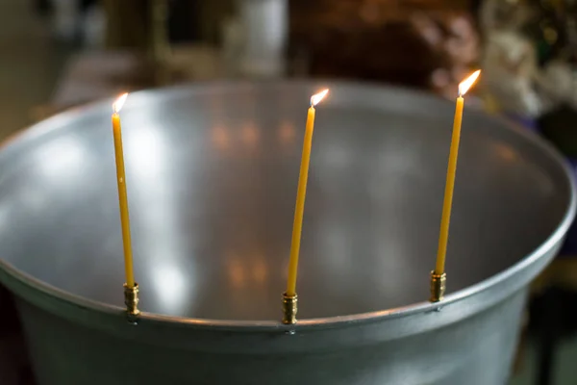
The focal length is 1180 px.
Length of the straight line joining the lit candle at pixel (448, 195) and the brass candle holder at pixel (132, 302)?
about 0.30 m
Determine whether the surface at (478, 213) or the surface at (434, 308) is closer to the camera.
the surface at (434, 308)
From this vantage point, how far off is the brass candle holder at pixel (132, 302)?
about 1.02 m
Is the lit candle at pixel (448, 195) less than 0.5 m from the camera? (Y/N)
N
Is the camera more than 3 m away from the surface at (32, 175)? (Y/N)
N
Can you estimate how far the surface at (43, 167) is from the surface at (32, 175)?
about 0.04 m
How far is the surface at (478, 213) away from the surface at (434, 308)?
about 0.49 m
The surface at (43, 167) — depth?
about 1.43 m
